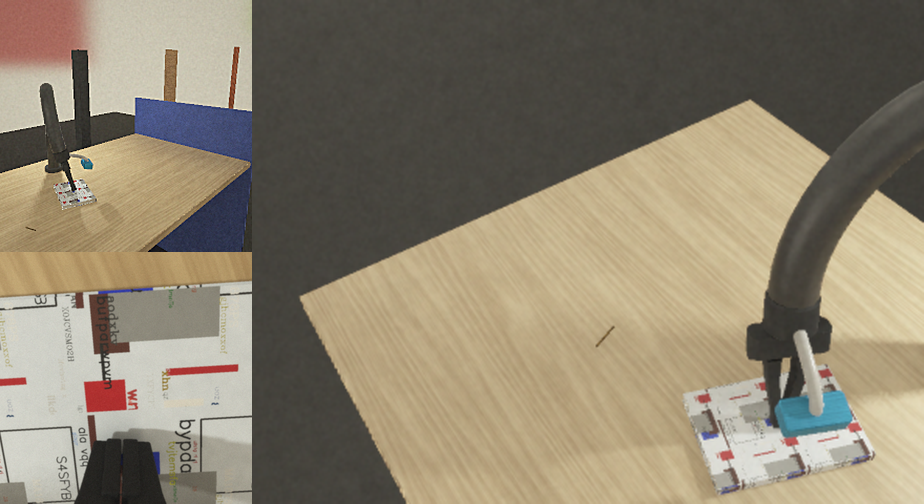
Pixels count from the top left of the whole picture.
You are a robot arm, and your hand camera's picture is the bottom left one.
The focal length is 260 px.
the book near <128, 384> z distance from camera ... 9.9 cm
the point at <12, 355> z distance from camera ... 9.6 cm
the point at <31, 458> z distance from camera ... 10.6 cm
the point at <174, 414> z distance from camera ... 10.2 cm
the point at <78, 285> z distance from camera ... 10.4 cm
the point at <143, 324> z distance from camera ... 9.4 cm
